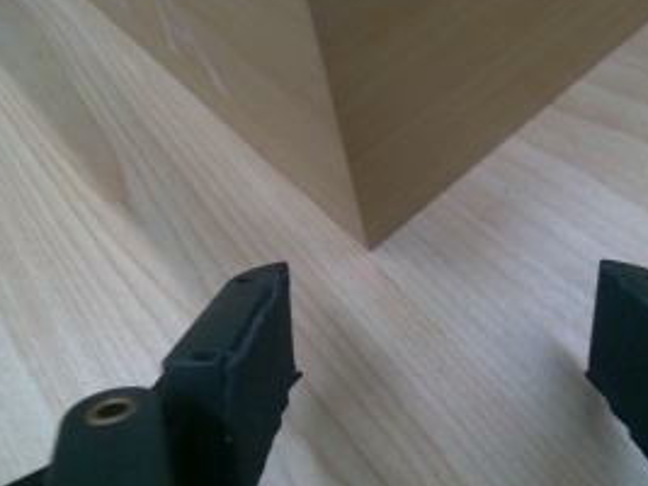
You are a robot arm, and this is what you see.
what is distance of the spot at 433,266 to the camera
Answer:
4.9 inches
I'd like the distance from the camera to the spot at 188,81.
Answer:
6.6 inches
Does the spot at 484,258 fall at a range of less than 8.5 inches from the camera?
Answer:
yes
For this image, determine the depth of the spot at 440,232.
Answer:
5.1 inches
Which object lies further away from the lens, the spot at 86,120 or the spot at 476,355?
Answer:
the spot at 86,120
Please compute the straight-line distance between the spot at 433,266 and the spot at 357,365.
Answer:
1.2 inches
